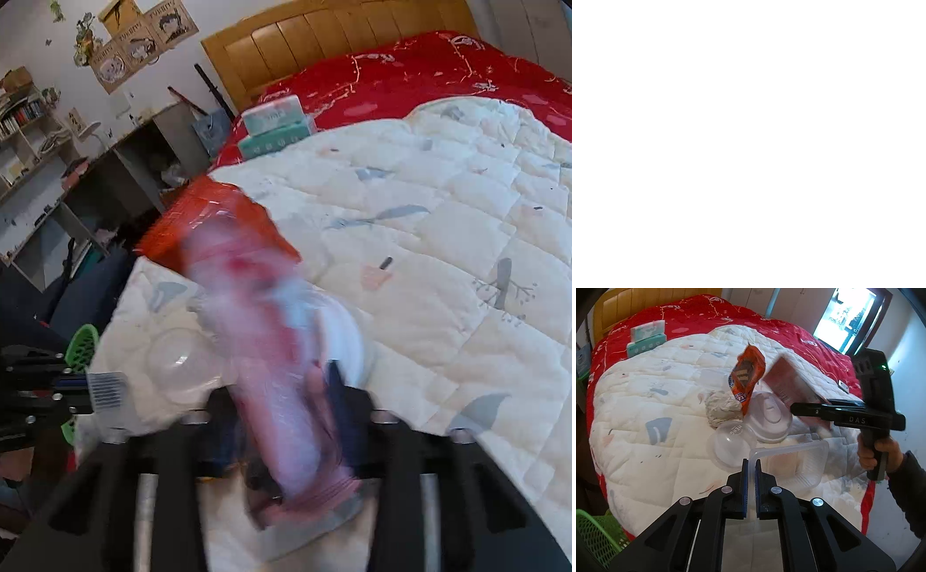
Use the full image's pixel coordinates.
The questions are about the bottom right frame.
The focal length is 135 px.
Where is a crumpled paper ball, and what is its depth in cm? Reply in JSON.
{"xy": [722, 410], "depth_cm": 17.1}
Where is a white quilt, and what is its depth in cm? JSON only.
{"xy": [641, 397], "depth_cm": 17.5}
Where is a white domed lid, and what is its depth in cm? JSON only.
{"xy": [768, 420], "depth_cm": 20.4}
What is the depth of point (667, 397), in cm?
19.5
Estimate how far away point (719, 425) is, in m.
0.169
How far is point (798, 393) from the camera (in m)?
0.181
